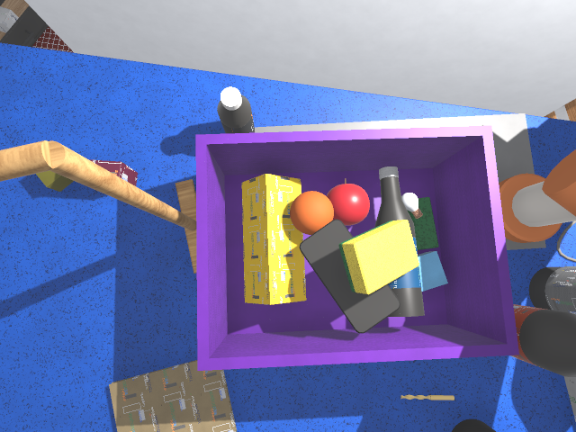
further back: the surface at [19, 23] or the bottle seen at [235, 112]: the surface at [19, 23]
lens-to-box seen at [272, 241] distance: 21.9 in
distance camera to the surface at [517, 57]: 39.8 in
